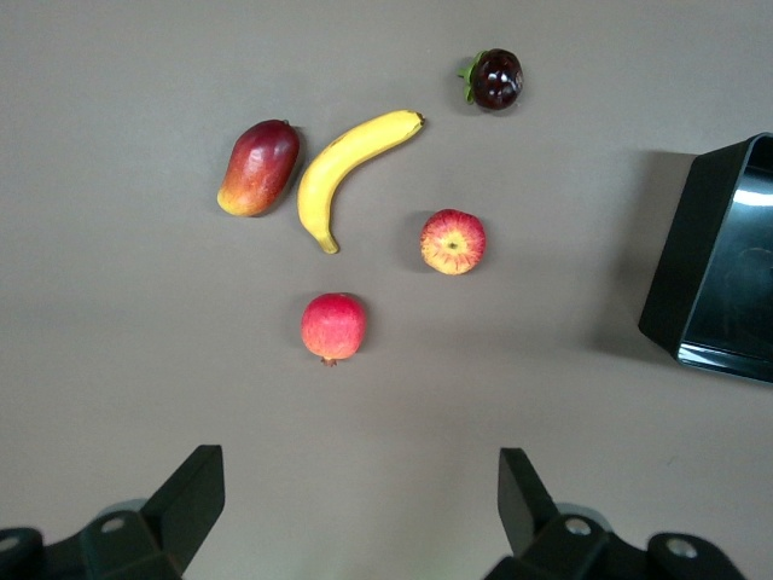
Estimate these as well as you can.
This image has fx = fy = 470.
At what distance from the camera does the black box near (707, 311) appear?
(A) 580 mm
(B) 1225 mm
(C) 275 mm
A
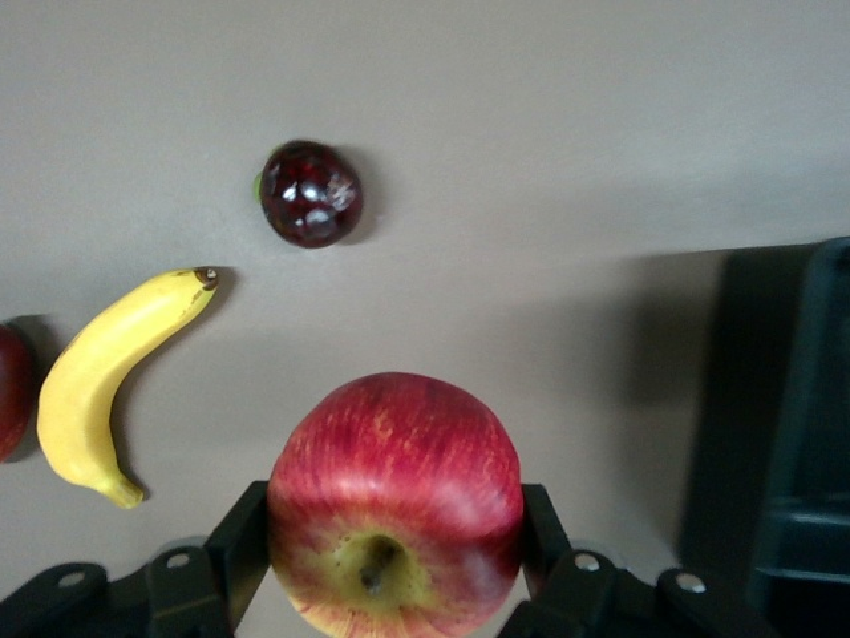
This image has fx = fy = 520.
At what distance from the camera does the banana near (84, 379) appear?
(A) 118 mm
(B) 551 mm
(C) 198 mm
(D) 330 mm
D
